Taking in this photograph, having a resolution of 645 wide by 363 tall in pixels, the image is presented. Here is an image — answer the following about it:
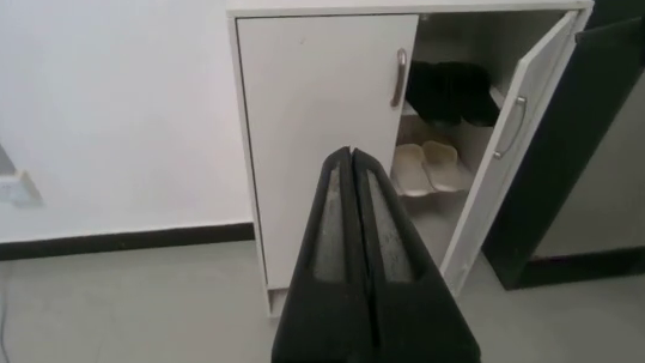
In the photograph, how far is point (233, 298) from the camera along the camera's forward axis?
3.444 ft

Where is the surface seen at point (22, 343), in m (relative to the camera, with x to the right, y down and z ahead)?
(-0.738, 0.397, 0.951)

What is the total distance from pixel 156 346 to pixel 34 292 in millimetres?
387

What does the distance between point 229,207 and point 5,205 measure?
0.555 meters

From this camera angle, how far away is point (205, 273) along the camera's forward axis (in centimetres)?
109.4

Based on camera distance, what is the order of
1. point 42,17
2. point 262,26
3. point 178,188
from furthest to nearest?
point 178,188
point 42,17
point 262,26

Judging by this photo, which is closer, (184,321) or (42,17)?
(42,17)

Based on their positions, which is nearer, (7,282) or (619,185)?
(619,185)

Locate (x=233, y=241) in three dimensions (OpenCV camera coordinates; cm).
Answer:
(-26.5, 17.9, 117.1)

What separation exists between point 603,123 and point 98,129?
104.0cm

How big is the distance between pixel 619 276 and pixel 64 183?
155.1 cm

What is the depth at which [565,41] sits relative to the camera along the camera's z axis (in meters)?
0.599

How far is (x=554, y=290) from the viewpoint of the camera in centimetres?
111.1

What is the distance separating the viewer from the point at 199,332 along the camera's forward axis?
3.225 ft

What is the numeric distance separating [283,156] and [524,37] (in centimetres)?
48.4

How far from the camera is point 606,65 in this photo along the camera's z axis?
0.692 m

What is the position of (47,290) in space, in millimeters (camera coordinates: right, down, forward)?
(-740, 293, 1041)

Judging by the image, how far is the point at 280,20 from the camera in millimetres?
520

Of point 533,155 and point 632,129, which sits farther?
point 533,155

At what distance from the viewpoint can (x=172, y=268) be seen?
3.603 feet

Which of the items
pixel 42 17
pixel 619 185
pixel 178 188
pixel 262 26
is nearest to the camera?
pixel 262 26

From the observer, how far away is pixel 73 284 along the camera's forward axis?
3.458 ft

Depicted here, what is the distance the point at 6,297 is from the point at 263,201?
2.723ft
